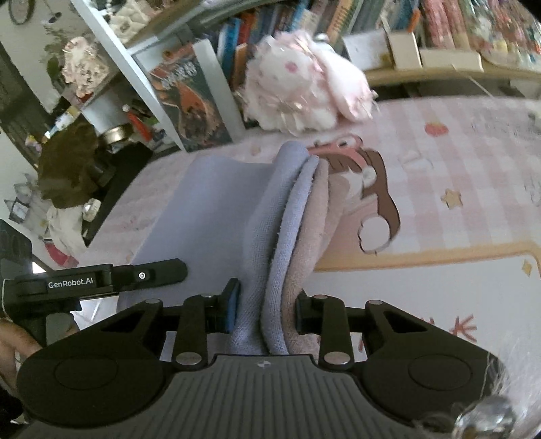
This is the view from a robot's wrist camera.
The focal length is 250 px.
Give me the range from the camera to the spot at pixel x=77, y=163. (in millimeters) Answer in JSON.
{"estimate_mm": 608}
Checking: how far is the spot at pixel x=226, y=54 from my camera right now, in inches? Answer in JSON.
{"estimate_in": 18.2}
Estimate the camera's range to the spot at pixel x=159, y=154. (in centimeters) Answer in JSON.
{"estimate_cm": 71.3}
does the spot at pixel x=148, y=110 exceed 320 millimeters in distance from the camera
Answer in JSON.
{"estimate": true}
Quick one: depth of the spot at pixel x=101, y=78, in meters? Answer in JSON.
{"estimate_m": 0.486}
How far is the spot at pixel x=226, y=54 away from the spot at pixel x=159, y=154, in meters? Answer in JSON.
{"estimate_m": 0.379}
